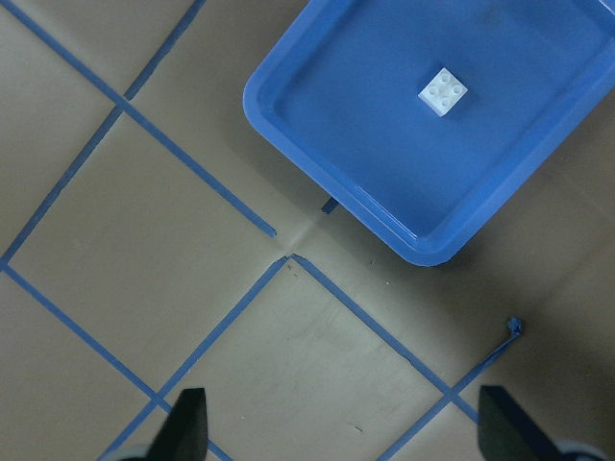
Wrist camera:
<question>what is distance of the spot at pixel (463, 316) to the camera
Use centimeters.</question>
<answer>Around 48.3 centimeters.</answer>
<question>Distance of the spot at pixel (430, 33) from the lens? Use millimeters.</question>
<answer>The camera is 441 millimeters from the spot at pixel (430, 33).</answer>
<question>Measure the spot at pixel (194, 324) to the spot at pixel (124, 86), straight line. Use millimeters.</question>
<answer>~273 millimeters</answer>
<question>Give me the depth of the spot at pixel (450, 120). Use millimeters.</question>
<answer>452 millimeters from the camera.</answer>
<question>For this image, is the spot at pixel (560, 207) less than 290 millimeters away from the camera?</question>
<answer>No.</answer>
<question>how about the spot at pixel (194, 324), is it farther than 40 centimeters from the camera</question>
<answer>Yes.</answer>
